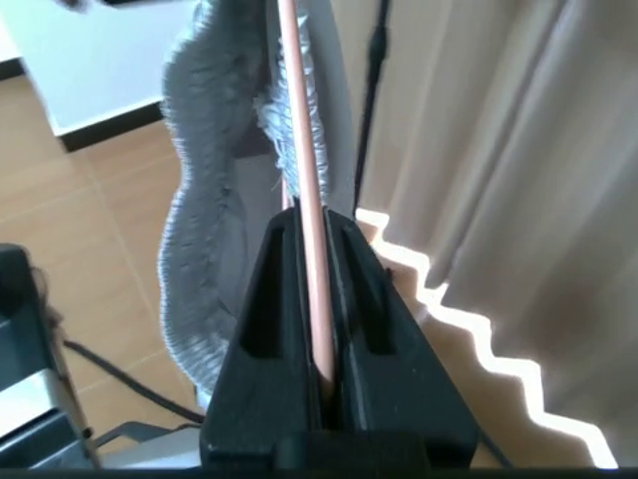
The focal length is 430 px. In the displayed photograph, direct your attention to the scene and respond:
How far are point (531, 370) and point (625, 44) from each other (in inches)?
30.61

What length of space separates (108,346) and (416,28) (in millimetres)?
1176

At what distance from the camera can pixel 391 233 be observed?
1.312 meters

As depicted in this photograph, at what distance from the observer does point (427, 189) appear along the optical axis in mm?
1113

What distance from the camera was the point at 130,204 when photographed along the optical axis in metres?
1.619

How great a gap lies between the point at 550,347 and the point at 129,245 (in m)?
1.312

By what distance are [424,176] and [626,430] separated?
69.7 centimetres

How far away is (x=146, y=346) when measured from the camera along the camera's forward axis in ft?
4.094

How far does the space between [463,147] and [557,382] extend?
0.609 metres

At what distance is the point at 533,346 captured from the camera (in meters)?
1.094

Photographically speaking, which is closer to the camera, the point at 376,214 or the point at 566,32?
the point at 566,32

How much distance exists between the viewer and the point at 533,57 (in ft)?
2.486

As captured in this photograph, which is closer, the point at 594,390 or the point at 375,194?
the point at 594,390

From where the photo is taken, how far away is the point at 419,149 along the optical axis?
105.4cm

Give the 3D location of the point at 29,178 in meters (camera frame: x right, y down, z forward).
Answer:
(-1.227, -0.257, 1.727)

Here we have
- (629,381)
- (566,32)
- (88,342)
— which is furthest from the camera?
(88,342)

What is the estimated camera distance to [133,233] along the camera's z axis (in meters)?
1.531

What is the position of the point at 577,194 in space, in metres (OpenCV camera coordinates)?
(0.458, -0.079, 0.811)

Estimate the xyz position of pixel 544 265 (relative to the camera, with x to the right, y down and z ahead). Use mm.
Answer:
(469, 54, 949)

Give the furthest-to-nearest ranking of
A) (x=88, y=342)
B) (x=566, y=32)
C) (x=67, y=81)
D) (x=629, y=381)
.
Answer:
(x=67, y=81) → (x=88, y=342) → (x=629, y=381) → (x=566, y=32)

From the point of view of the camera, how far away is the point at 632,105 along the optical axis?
67.4 cm

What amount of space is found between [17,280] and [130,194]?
121.6cm

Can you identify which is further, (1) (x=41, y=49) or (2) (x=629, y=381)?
(1) (x=41, y=49)
